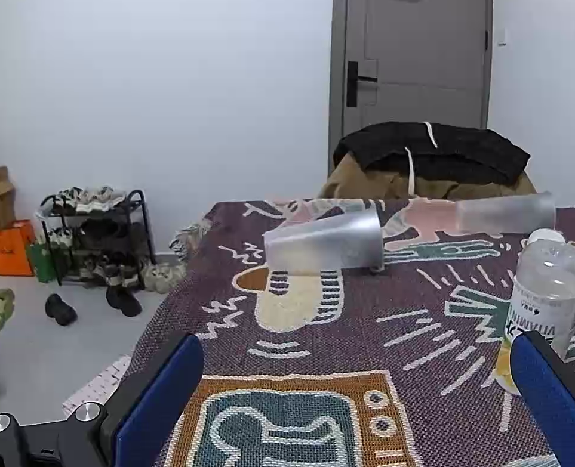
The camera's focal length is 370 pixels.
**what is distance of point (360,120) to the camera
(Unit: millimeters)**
Around 1774 millimeters

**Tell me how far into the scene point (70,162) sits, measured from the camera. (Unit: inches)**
Around 73.4 inches

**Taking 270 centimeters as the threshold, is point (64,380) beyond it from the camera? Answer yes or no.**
No

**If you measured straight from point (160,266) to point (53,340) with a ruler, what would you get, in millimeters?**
Around 744 millimeters

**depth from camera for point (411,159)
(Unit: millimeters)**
Around 836 millimeters

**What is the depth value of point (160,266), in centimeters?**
Around 196.4 centimeters

